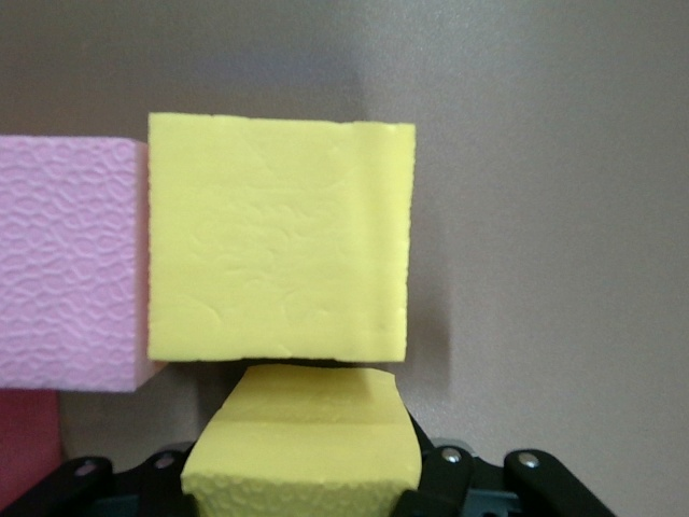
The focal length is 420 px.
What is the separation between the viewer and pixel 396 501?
95 millimetres

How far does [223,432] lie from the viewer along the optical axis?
0.352ft

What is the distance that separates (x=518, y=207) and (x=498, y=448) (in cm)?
9.8

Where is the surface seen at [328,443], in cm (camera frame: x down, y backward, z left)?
(4.6, -10.4, 0.5)

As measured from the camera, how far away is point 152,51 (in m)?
0.157

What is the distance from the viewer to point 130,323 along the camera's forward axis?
9.7 cm

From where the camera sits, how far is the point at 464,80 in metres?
0.162

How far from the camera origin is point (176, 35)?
0.157 metres

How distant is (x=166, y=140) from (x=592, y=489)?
0.203 meters

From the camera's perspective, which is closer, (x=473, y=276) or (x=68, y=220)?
(x=68, y=220)

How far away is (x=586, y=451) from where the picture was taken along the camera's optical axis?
0.170m

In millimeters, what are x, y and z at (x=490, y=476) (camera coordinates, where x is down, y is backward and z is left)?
(57, -108, -38)

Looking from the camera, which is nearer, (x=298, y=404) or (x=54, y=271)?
(x=54, y=271)

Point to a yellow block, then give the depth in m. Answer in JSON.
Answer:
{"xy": [303, 436], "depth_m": 0.106}

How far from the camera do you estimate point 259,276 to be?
0.326ft

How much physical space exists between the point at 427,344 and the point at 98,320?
0.115 m

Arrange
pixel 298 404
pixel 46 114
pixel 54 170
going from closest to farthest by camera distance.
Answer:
pixel 54 170, pixel 298 404, pixel 46 114

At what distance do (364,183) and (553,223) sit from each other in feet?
0.338
